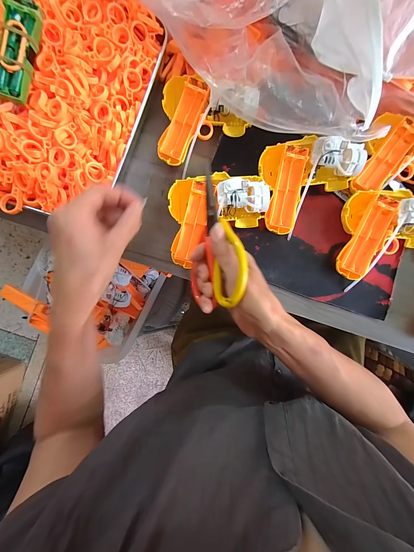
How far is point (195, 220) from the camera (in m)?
0.297
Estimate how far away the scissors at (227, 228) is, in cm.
24.8
